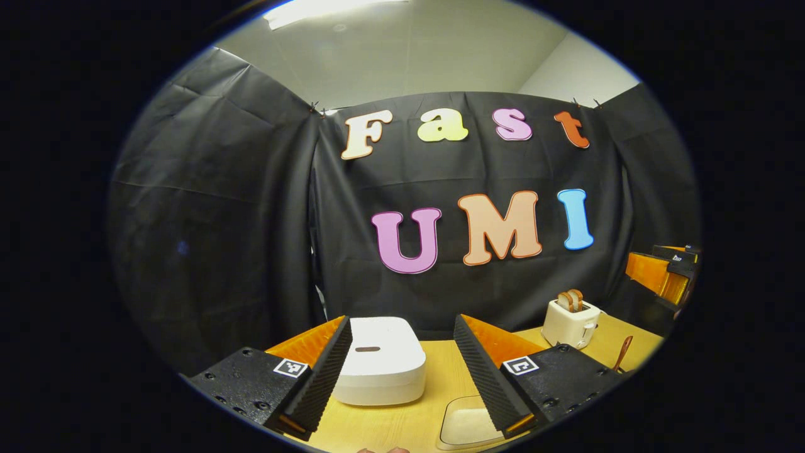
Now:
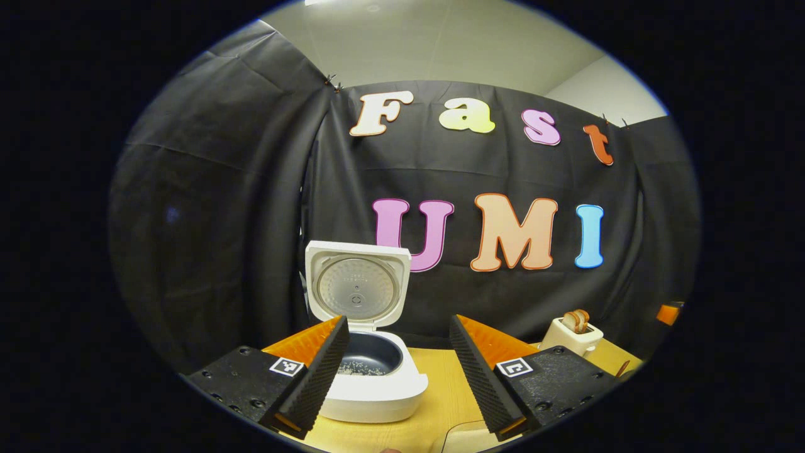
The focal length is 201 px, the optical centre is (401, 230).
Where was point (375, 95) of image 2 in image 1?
[358, 118]
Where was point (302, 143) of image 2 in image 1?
[301, 171]
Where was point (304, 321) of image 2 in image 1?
hidden
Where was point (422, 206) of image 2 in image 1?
[414, 215]
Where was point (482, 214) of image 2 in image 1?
[466, 215]
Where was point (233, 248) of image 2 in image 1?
[257, 269]
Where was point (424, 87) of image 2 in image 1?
[401, 104]
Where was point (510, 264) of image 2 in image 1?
[501, 255]
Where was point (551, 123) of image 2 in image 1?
[521, 119]
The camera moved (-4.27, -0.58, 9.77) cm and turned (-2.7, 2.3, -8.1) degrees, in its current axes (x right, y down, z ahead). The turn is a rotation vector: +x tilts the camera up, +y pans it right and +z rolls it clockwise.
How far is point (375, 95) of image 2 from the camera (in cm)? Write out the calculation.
Same point in image 1: (358, 118)
Lens distortion: too large to triangulate
Depth: about 78.5 cm
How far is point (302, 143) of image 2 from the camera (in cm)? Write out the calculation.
Same point in image 1: (301, 171)
Lens distortion: too large to triangulate
Depth: about 67.4 cm
